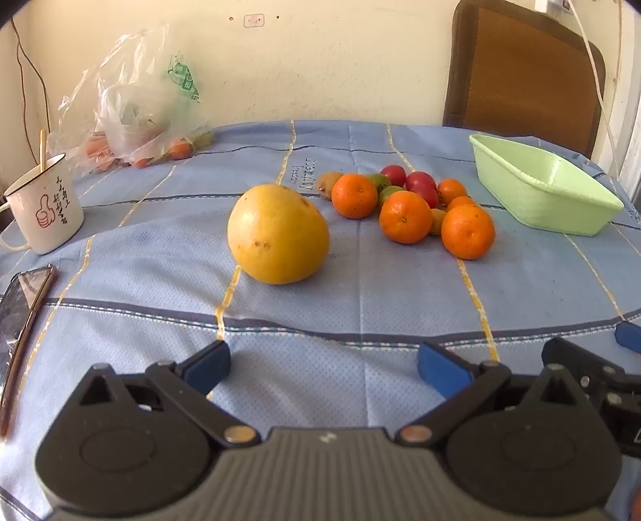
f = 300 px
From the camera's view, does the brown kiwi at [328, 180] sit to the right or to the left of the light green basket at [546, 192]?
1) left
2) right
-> 1
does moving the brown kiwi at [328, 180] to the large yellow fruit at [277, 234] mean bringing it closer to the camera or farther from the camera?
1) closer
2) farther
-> 1
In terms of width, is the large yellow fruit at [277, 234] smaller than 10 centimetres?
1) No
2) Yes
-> 2
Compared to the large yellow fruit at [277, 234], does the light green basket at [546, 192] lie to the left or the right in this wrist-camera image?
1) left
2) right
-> 2
